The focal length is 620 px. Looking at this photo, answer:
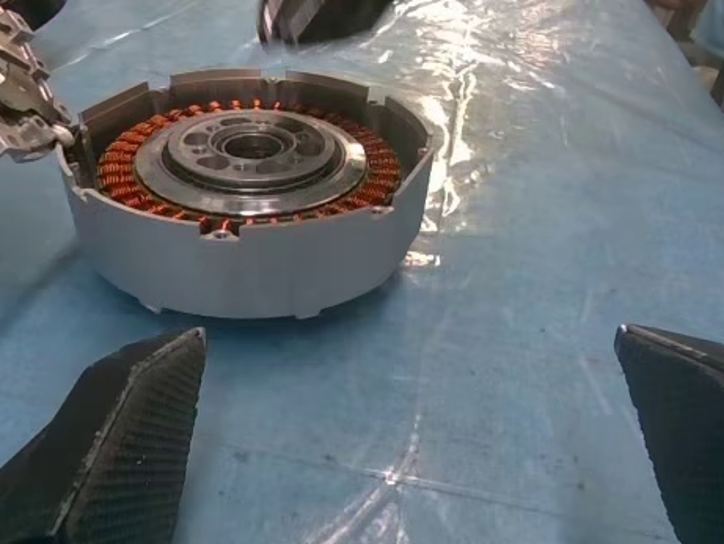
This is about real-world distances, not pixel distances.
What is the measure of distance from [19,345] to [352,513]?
0.269ft

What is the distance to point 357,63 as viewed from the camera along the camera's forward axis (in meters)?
0.290

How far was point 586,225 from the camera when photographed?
194 mm

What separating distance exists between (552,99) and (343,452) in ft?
0.690

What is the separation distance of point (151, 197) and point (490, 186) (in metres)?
0.115

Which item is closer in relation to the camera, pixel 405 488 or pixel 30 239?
pixel 405 488

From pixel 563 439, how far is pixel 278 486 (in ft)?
0.193

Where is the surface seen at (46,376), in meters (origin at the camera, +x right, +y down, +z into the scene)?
(-0.066, 0.022, 0.126)

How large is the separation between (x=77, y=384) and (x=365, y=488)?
5.9 centimetres

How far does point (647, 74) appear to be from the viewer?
1.033 feet

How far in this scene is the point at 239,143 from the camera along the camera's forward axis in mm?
159

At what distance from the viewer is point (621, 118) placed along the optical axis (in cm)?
26.6

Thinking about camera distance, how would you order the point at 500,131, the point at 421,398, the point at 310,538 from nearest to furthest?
1. the point at 310,538
2. the point at 421,398
3. the point at 500,131

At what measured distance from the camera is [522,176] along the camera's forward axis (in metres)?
0.216

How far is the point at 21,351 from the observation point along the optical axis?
0.131 meters

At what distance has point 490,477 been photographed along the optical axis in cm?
11.8

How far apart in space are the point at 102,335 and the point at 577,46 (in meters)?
0.302

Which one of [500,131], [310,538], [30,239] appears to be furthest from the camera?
[500,131]

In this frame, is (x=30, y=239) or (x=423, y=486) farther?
(x=30, y=239)

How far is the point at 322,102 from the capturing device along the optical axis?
0.592 ft

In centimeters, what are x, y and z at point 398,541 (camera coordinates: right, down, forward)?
(0.6, 4.7, 10.6)

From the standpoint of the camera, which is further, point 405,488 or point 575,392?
point 575,392

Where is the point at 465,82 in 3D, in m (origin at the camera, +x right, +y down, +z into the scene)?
(0.047, -0.085, 0.281)
